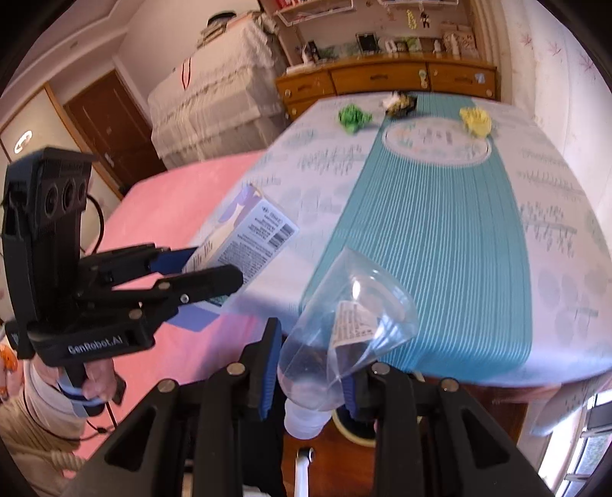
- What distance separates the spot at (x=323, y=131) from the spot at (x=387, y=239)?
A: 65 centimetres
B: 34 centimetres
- B
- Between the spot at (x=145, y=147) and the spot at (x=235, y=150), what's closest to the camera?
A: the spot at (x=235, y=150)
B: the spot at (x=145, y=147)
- A
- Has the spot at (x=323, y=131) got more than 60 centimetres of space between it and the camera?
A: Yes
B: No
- B
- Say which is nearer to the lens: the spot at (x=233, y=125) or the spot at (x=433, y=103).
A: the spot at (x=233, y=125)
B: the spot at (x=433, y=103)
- B
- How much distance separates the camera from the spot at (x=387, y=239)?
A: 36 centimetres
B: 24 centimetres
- B
